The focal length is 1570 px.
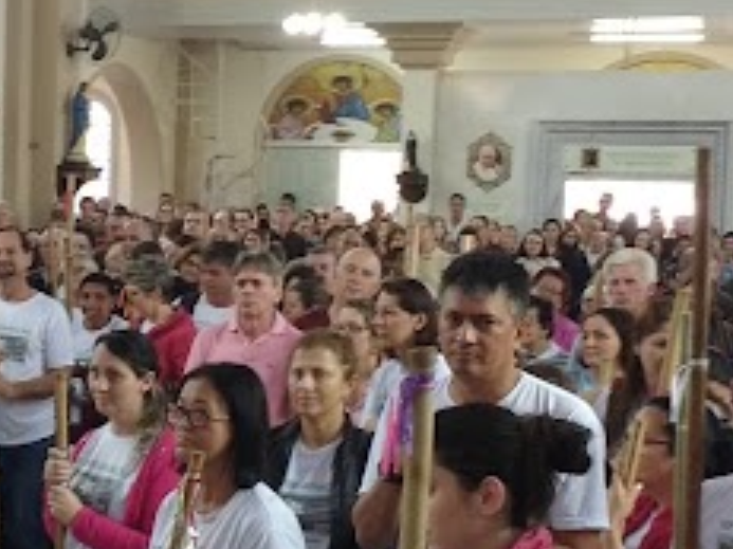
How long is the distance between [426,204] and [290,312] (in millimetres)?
14675

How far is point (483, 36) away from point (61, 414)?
1926 cm

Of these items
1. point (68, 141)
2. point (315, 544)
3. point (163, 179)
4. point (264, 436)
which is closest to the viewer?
point (264, 436)

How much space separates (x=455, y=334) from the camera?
3855 mm

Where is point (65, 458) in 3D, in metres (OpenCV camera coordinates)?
(-0.77, 0.47, 3.98)

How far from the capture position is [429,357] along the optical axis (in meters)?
2.36

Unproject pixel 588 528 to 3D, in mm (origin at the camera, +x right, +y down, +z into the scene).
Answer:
(481, 560, 3583)

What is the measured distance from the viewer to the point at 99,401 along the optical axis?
445 centimetres

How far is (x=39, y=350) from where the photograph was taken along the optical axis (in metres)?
7.06

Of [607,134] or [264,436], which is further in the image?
[607,134]

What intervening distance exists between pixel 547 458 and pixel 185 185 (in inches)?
829

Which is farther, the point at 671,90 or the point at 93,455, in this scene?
the point at 671,90

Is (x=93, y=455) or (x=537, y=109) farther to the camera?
(x=537, y=109)

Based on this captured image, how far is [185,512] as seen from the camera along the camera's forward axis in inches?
139

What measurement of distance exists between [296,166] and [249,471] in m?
20.3

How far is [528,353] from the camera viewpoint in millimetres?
6456

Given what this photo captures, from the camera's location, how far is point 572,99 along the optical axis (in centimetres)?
2192

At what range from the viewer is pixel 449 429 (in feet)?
8.50

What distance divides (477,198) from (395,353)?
55.6 ft

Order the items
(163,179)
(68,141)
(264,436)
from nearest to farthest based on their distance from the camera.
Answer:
(264,436) → (68,141) → (163,179)

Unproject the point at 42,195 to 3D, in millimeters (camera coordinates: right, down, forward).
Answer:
(-3896, -964, 18723)

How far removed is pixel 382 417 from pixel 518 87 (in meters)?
17.7

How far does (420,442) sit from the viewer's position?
2.28 metres
